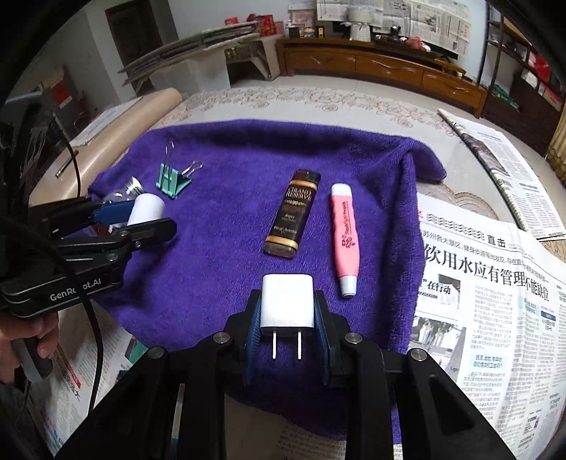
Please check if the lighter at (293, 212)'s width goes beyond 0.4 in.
Yes
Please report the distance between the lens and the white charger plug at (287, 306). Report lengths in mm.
102 mm
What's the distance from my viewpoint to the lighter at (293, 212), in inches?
6 in
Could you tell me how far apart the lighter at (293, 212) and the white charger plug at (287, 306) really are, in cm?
8 cm
